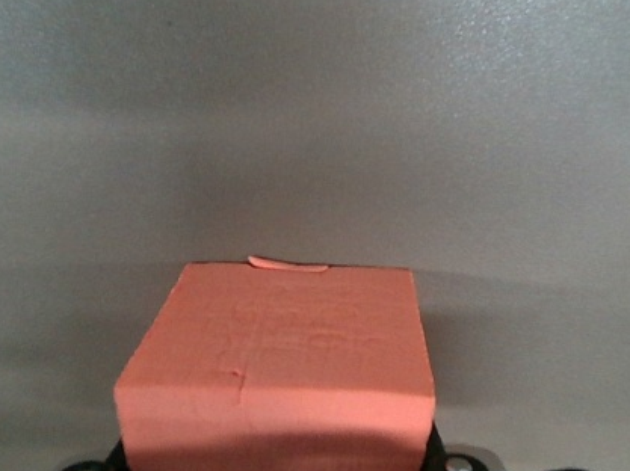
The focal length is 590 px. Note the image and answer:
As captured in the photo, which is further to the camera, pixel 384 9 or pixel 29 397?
pixel 29 397

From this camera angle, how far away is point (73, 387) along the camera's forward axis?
17.9 centimetres

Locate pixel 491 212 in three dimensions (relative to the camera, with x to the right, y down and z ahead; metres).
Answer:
(0.047, -0.006, 0.153)

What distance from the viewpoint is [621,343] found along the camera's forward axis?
0.17 meters

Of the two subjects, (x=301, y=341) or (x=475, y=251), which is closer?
(x=301, y=341)

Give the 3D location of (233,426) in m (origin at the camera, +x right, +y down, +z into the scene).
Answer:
(-0.016, 0.037, 0.117)

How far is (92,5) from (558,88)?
0.12 m

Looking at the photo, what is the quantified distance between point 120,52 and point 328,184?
0.06 m

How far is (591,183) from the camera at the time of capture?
0.15 meters

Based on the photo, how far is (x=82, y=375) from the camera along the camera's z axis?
177 mm

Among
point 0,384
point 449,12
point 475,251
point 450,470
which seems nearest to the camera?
point 450,470

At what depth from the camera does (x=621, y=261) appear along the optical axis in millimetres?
156

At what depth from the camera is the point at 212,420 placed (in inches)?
4.59

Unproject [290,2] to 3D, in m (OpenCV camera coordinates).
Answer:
(-0.006, -0.056, 0.138)

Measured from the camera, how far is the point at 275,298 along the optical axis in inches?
5.79

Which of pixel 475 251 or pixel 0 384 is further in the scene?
pixel 0 384

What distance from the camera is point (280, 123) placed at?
0.15 m

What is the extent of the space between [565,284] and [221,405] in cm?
9.9

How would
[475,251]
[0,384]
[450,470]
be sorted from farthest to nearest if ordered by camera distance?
[0,384] → [475,251] → [450,470]

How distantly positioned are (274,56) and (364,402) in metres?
0.08

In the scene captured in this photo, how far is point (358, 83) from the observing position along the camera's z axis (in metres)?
0.14

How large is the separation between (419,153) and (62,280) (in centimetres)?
10.5
